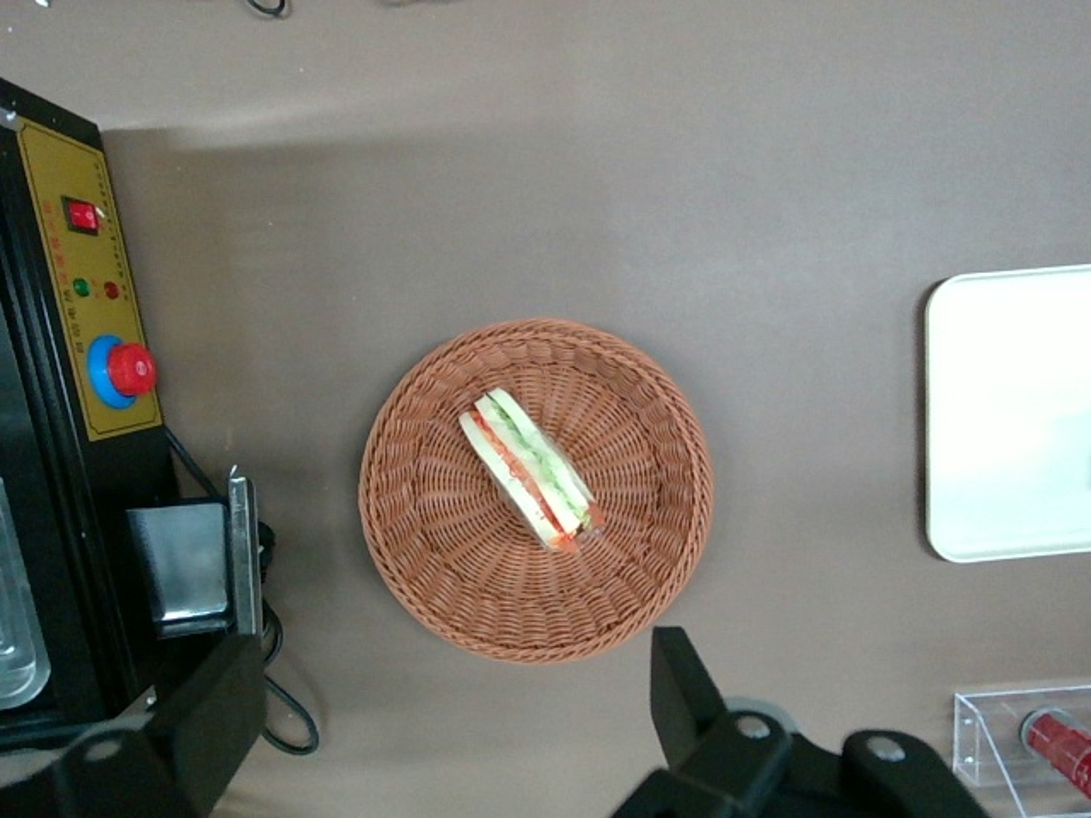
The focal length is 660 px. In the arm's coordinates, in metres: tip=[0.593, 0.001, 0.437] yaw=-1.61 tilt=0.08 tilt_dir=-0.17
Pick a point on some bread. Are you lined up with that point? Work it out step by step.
Bread: at (531, 469)
Where the gripper would land: (528, 445)
Offset right in the picture ≈ 0.002 m
Offset up in the picture ≈ -0.017 m
Picture right, in the arm's axes = (cos(yaw), sin(yaw)) = (cos(-1.61), sin(-1.61)) = (-0.039, -0.999)
Picture up, in the arm's axes = (-sin(yaw), cos(yaw)) = (0.999, -0.039)
Move = offset right · picture right + offset up · picture up = 0.002 · (-0.039, -0.999) + (-0.017) · (0.999, -0.039) = (-0.017, -0.001) m
Goal = tip + move = (0.593, 0.001) + (-0.017, -0.001) = (0.576, 0.000) m
Length of the move = √((-0.017)² + (-0.001)²) = 0.017 m
Lined up (within 0.02 m)? 0.017 < 0.02, so yes
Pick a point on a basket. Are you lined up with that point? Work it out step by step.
Basket: at (427, 563)
Where the gripper would land: (528, 445)
Offset right in the picture ≈ -0.093 m
Offset up in the picture ≈ -0.112 m
Picture right, in the arm's axes = (cos(yaw), sin(yaw)) = (cos(-1.61), sin(-1.61)) = (-0.039, -0.999)
Picture up, in the arm's axes = (-sin(yaw), cos(yaw)) = (0.999, -0.039)
Move = offset right · picture right + offset up · picture up = -0.093 · (-0.039, -0.999) + (-0.112) · (0.999, -0.039) = (-0.108, 0.097) m
Goal = tip + move = (0.593, 0.001) + (-0.108, 0.097) = (0.485, 0.098) m
Length of the move = √((-0.108)² + 0.097²) = 0.145 m
Lined up (within 0.02 m)? 0.145 ≥ 0.02, so no
